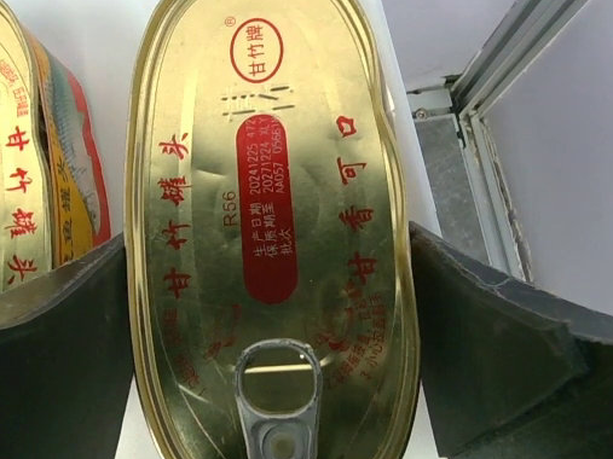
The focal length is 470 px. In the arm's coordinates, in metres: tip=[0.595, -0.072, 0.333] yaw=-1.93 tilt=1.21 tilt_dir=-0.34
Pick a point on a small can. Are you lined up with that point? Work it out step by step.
Small can: pixel (273, 315)
Going straight down, the gripper lands at: (274, 237)
Gap right in the picture ≈ 0.001 m
Gap up in the picture ≈ -0.025 m
Picture right, in the arm's axes = (cos(yaw), sin(yaw)) = (cos(-1.93), sin(-1.93)) = (-0.352, -0.936)
Picture up, in the arm's axes = (-sin(yaw), cos(yaw)) = (0.936, -0.352)
Move = gap right × picture right + gap up × picture up = 0.001 × (-0.352, -0.936) + (-0.025) × (0.936, -0.352) = (-0.024, 0.008) m
Target = tip + move = (0.595, -0.072) + (-0.024, 0.008) = (0.571, -0.064) m
Length of the move = √((-0.024)² + 0.008²) = 0.025 m
Lined up (within 0.02 m)? 0.025 ≥ 0.02, so no
